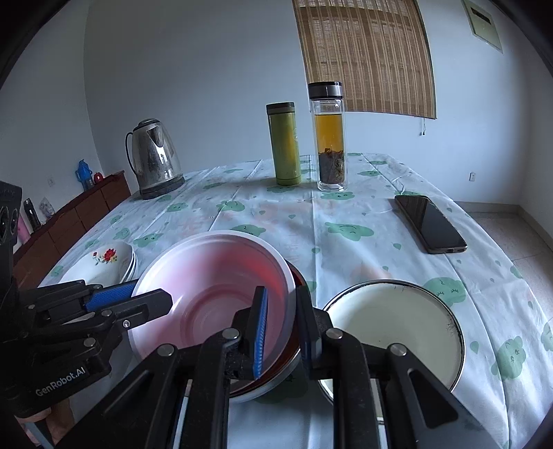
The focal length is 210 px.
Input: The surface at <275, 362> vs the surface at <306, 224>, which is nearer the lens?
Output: the surface at <275, 362>
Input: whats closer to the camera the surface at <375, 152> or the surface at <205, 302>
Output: the surface at <205, 302>
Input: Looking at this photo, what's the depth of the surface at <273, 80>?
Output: 1340 mm
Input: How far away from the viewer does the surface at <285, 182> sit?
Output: 460 mm
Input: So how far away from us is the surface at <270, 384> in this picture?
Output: 91 mm
